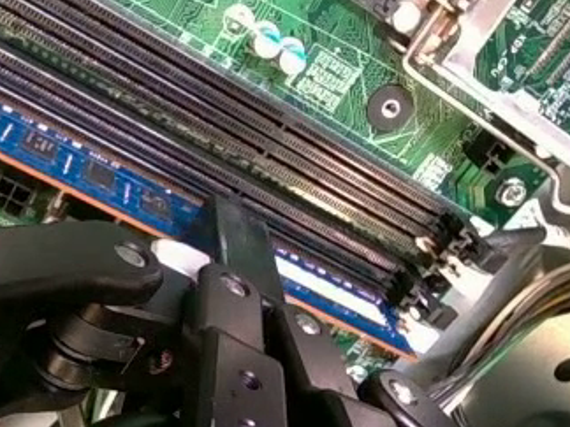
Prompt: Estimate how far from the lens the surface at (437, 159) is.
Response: The surface at (437, 159) sits about 7.6 in away.

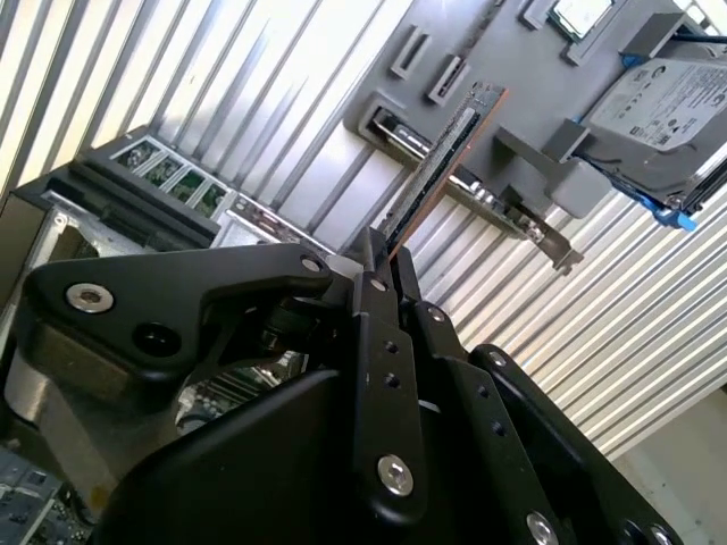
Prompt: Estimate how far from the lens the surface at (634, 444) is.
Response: The surface at (634, 444) sits about 23.0 in away.

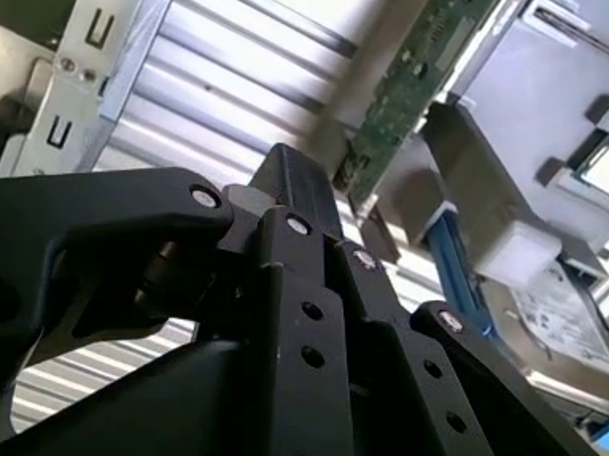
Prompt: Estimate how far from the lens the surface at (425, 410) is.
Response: The surface at (425, 410) sits about 3.3 in away.

